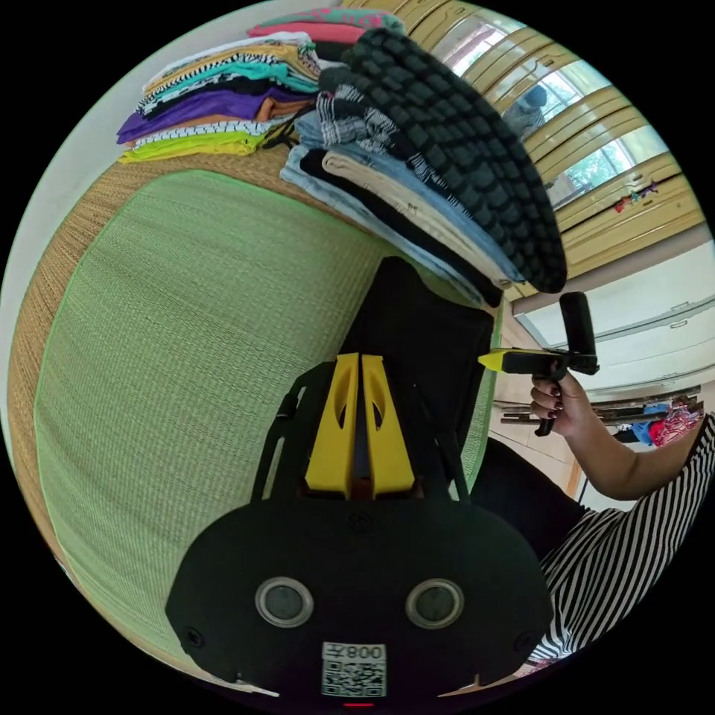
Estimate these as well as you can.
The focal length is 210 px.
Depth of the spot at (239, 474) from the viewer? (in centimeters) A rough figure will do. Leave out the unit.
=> 14
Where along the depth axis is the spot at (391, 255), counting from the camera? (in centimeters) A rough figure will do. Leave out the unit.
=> 24
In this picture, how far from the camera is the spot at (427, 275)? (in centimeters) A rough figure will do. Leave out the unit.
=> 26
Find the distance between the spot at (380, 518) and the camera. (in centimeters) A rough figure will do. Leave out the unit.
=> 5
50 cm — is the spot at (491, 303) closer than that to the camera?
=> yep
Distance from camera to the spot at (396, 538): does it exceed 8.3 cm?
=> nope
